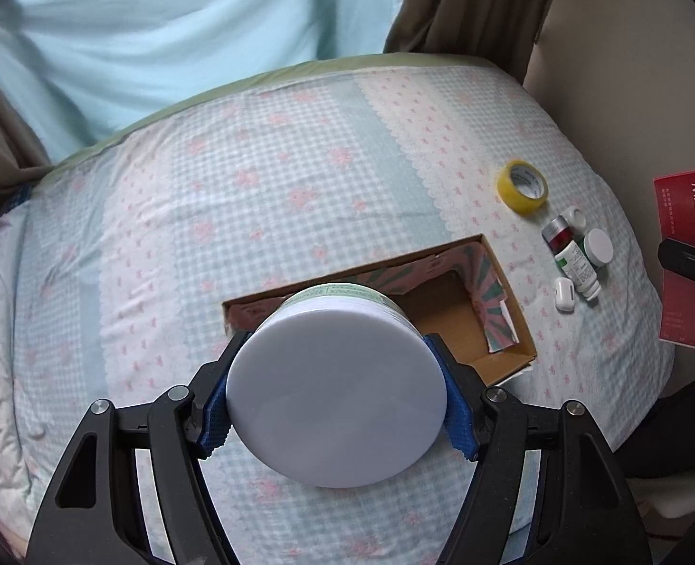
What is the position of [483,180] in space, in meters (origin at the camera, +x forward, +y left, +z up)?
(0.468, -0.249, 0.181)

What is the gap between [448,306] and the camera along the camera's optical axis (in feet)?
1.299

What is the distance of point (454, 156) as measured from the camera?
18.94 inches

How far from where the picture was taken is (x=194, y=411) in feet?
0.234

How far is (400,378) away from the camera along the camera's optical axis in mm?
80

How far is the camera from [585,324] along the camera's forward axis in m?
0.378

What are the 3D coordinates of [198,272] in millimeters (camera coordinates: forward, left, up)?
(399, 223, 12)

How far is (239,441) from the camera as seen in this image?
1.063ft

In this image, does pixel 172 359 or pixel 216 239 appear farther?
pixel 216 239

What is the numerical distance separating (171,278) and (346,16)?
89.0cm

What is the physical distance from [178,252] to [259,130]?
27.7 centimetres

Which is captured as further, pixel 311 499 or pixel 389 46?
pixel 389 46

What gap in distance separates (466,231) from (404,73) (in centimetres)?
43.5

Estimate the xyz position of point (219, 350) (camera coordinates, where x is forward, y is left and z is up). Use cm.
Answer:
(36.5, 17.4, -9.5)

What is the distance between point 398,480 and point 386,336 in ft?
1.124

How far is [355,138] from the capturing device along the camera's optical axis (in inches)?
19.22

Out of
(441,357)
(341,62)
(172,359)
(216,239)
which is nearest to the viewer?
(441,357)

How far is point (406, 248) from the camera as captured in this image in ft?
1.394

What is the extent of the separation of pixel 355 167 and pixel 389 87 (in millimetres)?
263

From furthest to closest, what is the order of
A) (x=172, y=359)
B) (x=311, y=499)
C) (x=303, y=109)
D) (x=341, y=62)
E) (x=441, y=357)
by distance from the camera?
(x=341, y=62), (x=303, y=109), (x=172, y=359), (x=311, y=499), (x=441, y=357)

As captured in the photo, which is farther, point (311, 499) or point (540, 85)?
point (540, 85)

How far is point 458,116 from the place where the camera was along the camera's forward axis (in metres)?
0.520

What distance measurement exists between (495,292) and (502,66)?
34.69 inches
